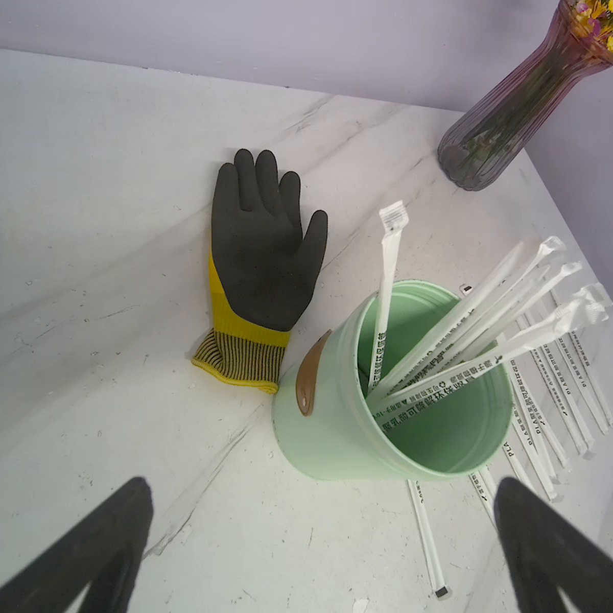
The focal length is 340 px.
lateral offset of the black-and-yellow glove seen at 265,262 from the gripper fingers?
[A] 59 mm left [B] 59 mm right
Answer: [A]
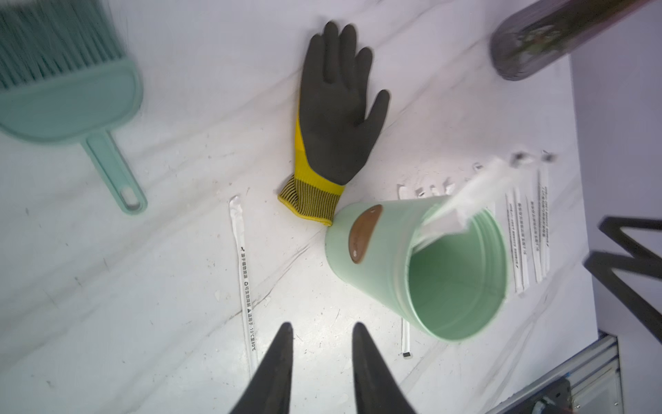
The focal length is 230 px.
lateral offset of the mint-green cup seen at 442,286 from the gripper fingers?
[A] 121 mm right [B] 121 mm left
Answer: [A]
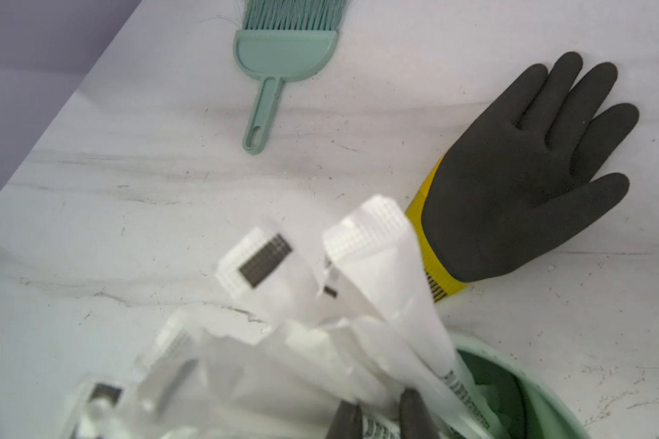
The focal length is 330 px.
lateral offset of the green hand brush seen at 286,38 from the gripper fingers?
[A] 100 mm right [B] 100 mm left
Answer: [B]
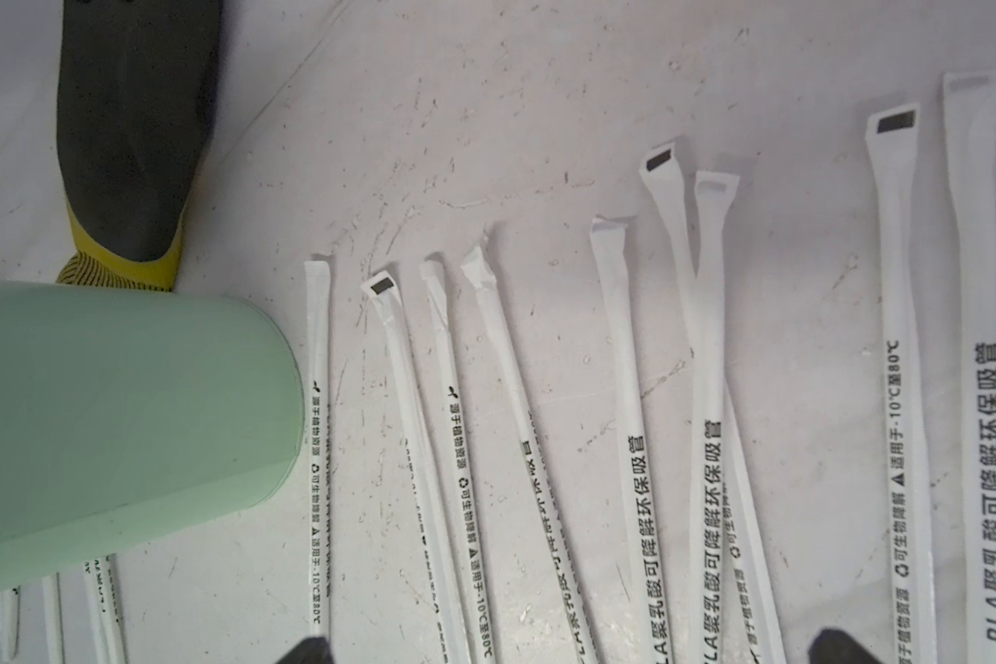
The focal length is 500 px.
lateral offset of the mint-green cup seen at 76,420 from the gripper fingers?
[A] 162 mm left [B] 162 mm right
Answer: [A]
